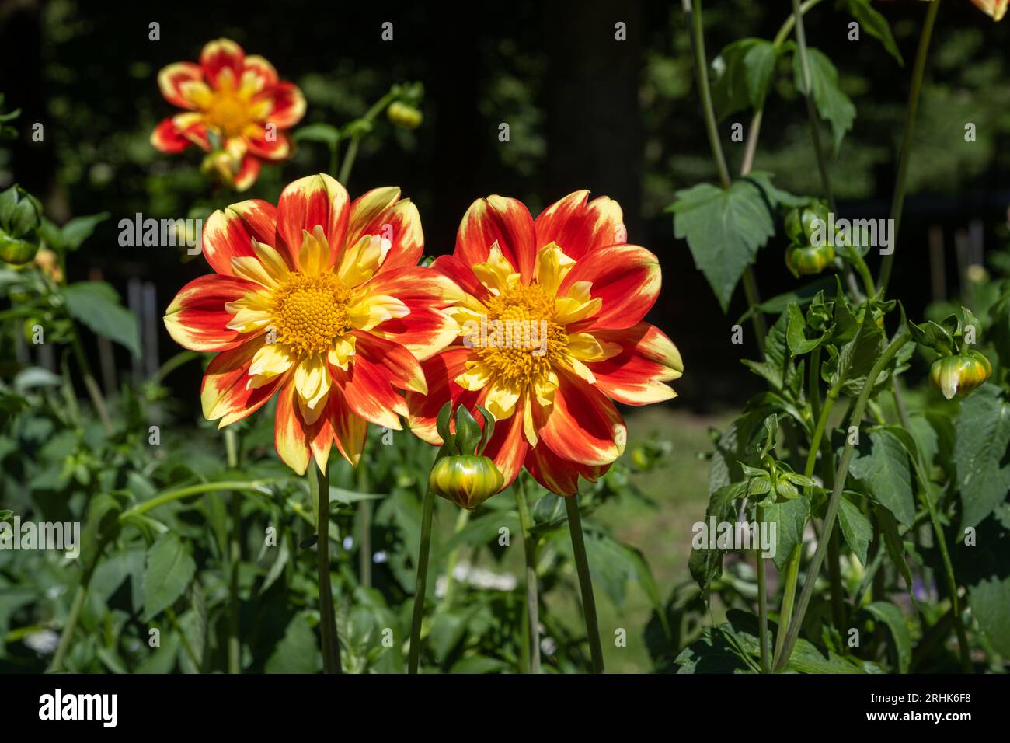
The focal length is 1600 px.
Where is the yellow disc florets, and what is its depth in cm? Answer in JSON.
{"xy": [521, 335], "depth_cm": 57.2}
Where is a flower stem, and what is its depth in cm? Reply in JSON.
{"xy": [835, 498], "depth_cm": 56.3}
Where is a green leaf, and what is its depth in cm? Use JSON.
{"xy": [722, 231], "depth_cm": 71.8}
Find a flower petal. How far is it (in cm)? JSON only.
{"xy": [618, 283], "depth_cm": 56.3}
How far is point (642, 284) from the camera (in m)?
0.555
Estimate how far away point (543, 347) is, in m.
0.564
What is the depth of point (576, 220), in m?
0.580
